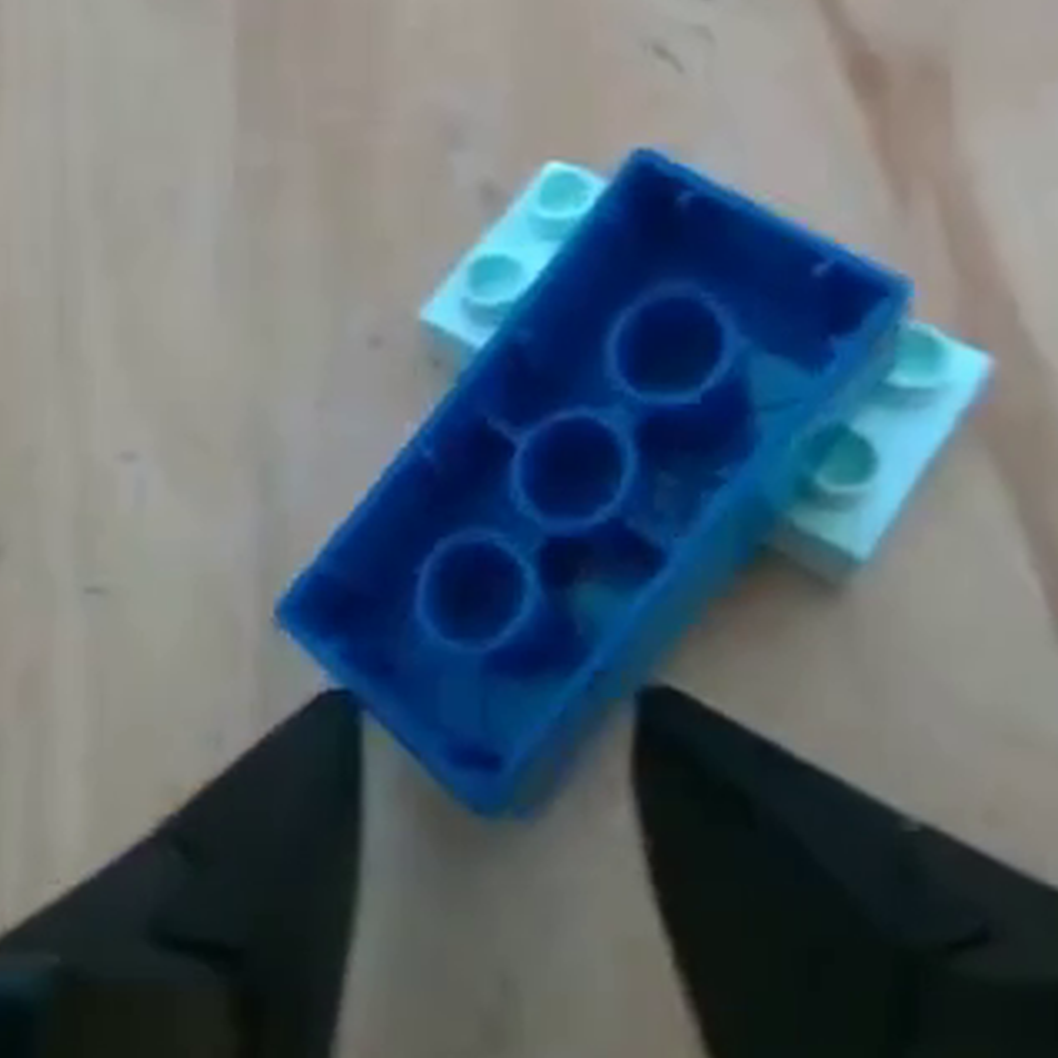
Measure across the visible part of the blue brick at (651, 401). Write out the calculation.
Actual span ≈ 6.5 cm
Edge pixels: (393, 733), (794, 220)
Apparent span = √((794 − 393)² + (733 − 220)²) = 651 px
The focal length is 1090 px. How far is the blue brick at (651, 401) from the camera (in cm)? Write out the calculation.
Depth = focal length × actual span ÷ apparent span = 1090 × 6.5 ÷ 651 = 10.9 cm
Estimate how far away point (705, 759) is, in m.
0.087
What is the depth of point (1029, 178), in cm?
14.8
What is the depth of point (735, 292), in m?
0.116
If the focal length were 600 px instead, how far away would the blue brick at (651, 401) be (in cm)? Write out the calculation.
Depth = focal length × actual span ÷ apparent span = 600 × 6.5 ÷ 651 = 6.0 cm
